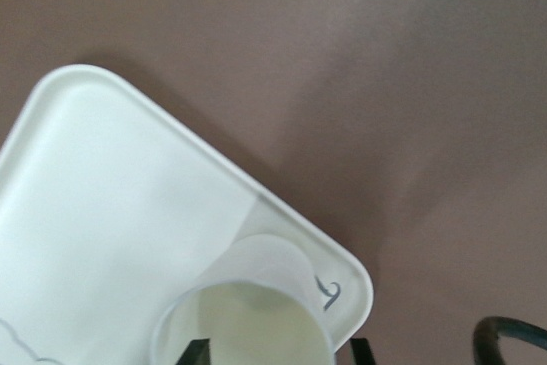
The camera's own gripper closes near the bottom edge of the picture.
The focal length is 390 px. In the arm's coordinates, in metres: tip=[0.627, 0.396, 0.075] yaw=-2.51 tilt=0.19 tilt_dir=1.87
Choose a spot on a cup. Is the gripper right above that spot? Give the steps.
Cup: pixel (254, 302)
Spot straight below the gripper: (292, 275)
Offset right in the image: about -0.023 m
Offset up in the image: about -0.014 m
Image right, in the arm's axes = (cos(yaw), sin(yaw)) = (cos(-2.51), sin(-2.51)) = (-0.807, -0.590)
Image up, in the arm's axes = (-sin(yaw), cos(yaw)) = (0.590, -0.807)
Move = offset right * image right + offset up * image up = -0.023 * (-0.807, -0.590) + (-0.014) * (0.590, -0.807) = (0.010, 0.025) m
Goal = tip + move = (0.627, 0.396) + (0.010, 0.025) = (0.637, 0.421) m
Distance to move = sqrt(0.010^2 + 0.025^2) = 0.027 m
Lined up (within 0.02 m)? 0.027 >= 0.02, so no
